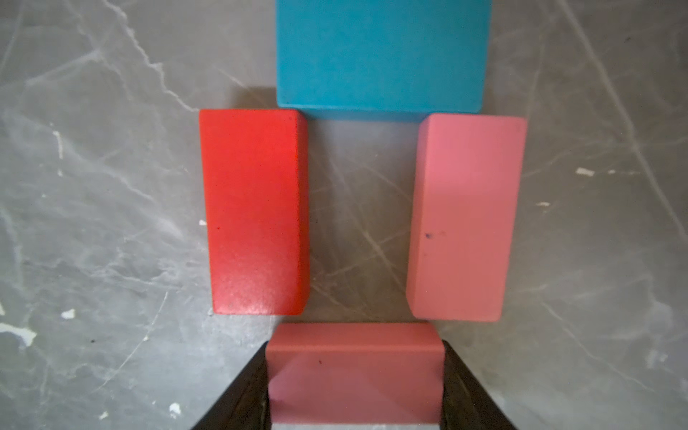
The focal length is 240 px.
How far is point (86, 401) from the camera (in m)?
0.101
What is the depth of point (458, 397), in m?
0.072
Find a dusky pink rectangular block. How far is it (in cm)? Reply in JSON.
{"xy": [347, 373], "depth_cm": 7.9}
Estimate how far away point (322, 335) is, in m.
0.085
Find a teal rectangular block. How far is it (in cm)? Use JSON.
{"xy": [369, 51], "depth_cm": 6.6}
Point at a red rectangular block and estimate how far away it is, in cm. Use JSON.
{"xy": [254, 144], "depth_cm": 6.9}
